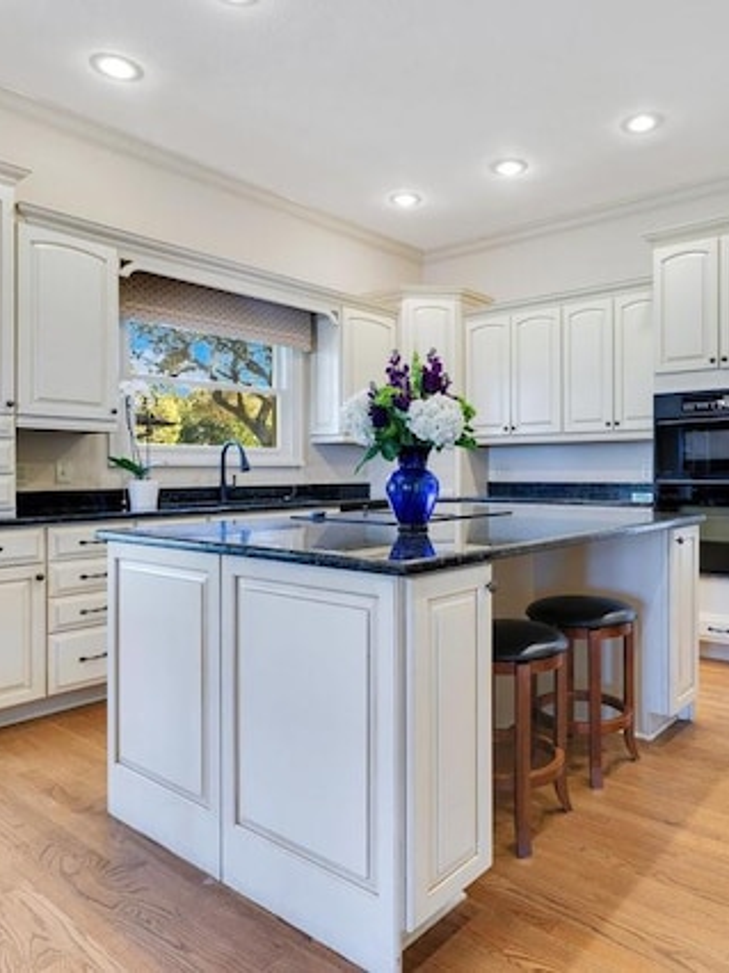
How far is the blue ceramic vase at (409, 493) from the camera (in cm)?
224.6
